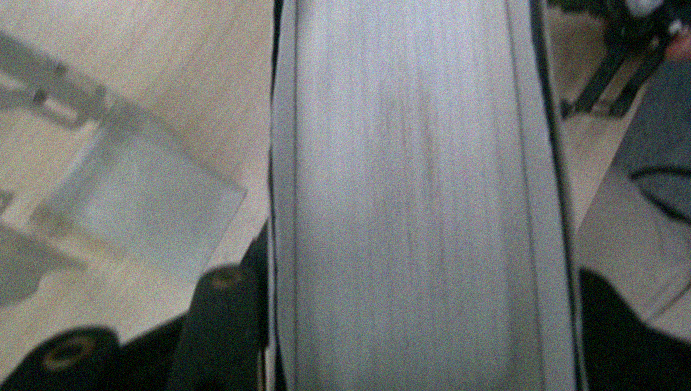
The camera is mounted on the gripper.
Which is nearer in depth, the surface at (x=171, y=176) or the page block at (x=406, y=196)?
page block at (x=406, y=196)
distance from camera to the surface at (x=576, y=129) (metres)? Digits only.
0.309
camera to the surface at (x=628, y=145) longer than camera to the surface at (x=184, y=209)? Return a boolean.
True
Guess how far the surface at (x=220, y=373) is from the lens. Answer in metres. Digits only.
0.053
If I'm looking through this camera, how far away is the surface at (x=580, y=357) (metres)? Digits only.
0.056
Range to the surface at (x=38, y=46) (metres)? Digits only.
0.298
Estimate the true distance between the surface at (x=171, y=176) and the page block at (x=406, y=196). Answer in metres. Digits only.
0.267
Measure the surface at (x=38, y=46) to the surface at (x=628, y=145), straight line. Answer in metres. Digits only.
1.400
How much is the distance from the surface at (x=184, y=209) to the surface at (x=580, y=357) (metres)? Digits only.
0.279
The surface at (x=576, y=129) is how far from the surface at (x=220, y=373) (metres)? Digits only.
0.350
